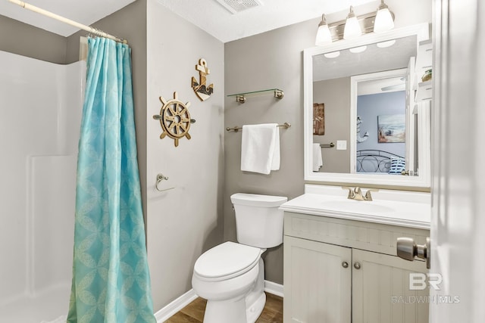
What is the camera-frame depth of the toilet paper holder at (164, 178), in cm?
176.6
